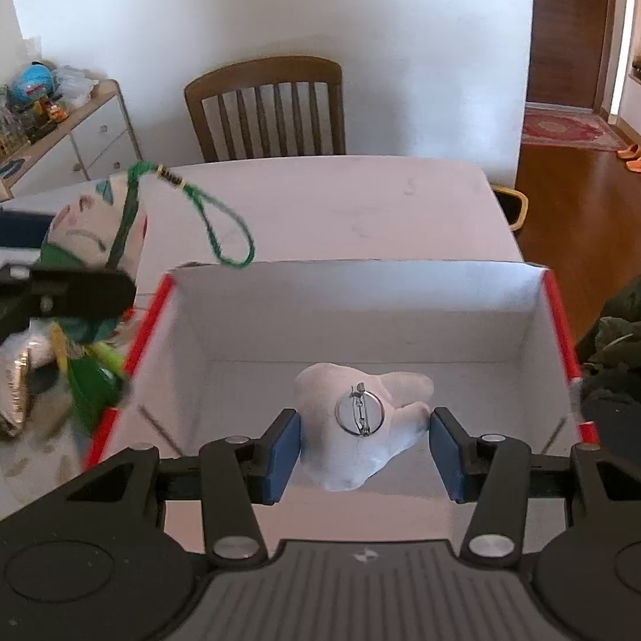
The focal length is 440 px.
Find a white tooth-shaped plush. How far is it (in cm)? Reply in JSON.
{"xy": [338, 459], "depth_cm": 13.5}
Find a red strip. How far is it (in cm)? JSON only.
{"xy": [166, 282], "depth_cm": 30.1}
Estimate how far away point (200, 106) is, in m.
1.064
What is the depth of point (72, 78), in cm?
99.4
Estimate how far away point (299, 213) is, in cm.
52.9
